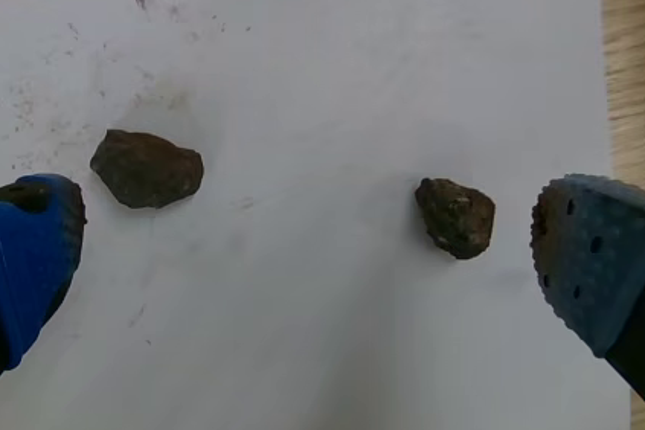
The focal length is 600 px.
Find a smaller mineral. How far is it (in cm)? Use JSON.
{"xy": [456, 217], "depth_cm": 17.1}
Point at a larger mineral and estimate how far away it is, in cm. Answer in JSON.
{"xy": [148, 166], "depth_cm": 15.5}
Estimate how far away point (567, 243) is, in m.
0.102
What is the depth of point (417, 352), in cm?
20.2
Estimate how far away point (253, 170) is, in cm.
17.7
